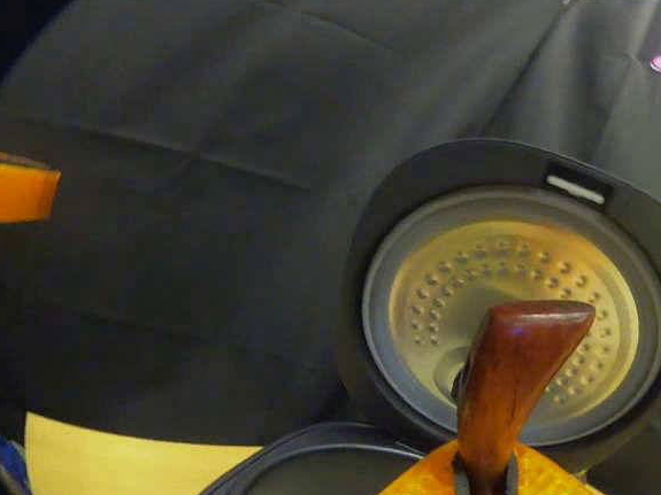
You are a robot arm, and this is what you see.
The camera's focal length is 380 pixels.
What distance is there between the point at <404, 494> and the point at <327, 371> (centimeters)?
99.0

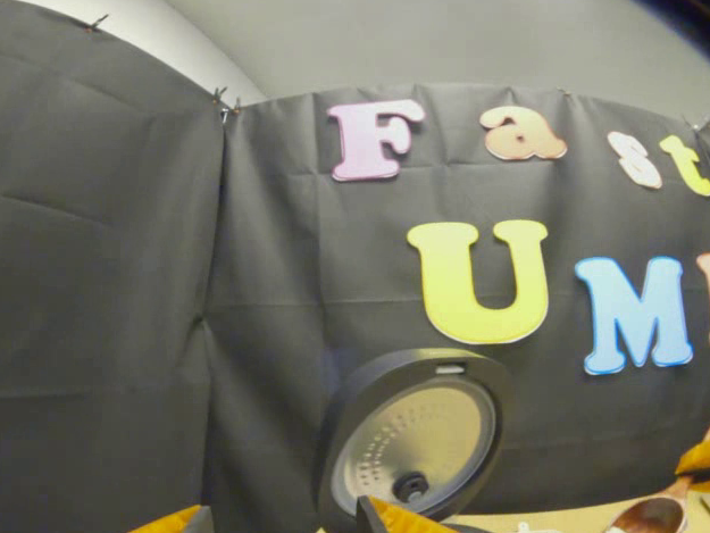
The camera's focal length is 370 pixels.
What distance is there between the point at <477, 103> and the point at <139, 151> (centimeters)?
112.5

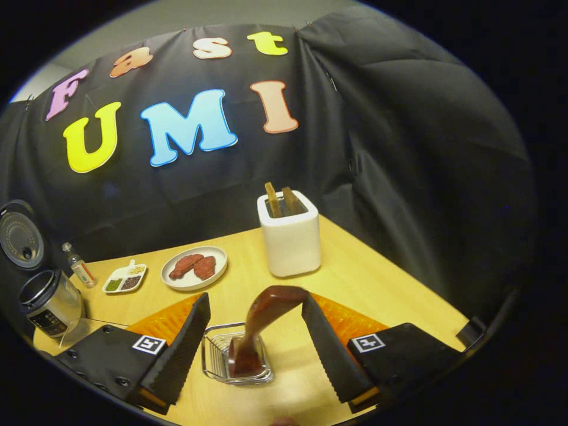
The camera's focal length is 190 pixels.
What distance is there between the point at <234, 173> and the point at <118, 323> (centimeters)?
72.2

